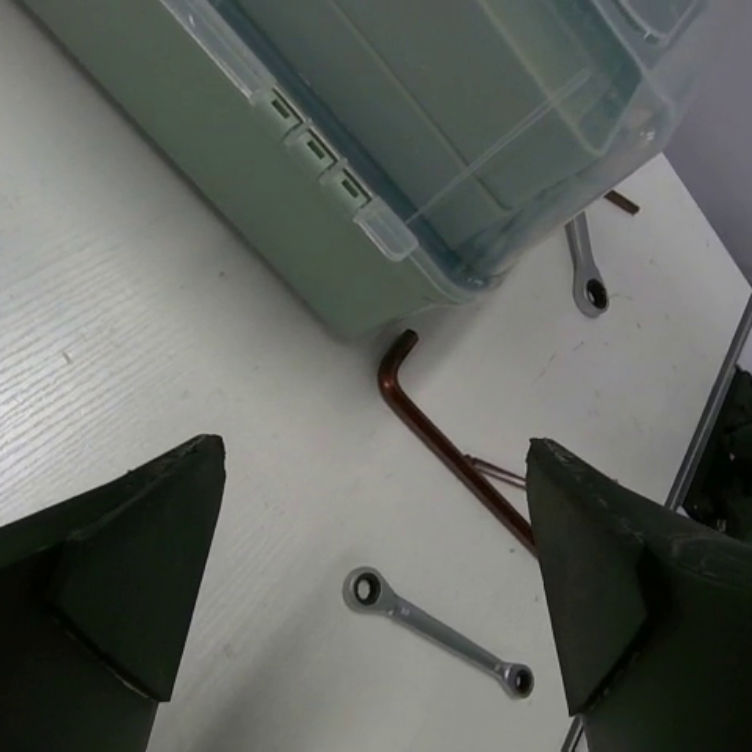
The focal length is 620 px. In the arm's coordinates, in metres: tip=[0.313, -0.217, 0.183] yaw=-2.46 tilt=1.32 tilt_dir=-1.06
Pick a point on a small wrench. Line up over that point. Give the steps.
Small wrench: pixel (368, 594)
Spot straight below the gripper: (176, 533)
Error right in the image ≈ 0.105 m
Error up in the image ≈ -0.022 m
Image right, in the arm's axes = (cos(yaw), sin(yaw)) = (cos(-2.46), sin(-2.46)) = (-0.777, -0.630)
Image up, in the arm's axes = (-sin(yaw), cos(yaw)) = (0.630, -0.777)
Move = error right × image right + error up × image up = 0.105 × (-0.777, -0.630) + (-0.022) × (0.630, -0.777) = (-0.095, -0.049) m
Target = tip + move = (0.313, -0.217) + (-0.095, -0.049) = (0.218, -0.266) m
Distance to move = √((-0.095)² + (-0.049)²) = 0.107 m
Already lined up (within 0.02 m)? 0.107 ≥ 0.02, so no
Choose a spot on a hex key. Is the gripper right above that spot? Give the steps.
Hex key: pixel (390, 387)
Spot straight below the gripper: (176, 533)
Error right in the image ≈ 0.110 m
Error up in the image ≈ 0.092 m
Image right, in the arm's axes = (cos(yaw), sin(yaw)) = (cos(-2.46), sin(-2.46)) = (-0.777, -0.630)
Image up, in the arm's axes = (-sin(yaw), cos(yaw)) = (0.630, -0.777)
Move = error right × image right + error up × image up = 0.110 × (-0.777, -0.630) + 0.092 × (0.630, -0.777) = (-0.028, -0.141) m
Target = tip + move = (0.313, -0.217) + (-0.028, -0.141) = (0.285, -0.358) m
Distance to move = √((-0.028)² + (-0.141)²) = 0.144 m
Lined up (within 0.02 m)? 0.144 ≥ 0.02, so no
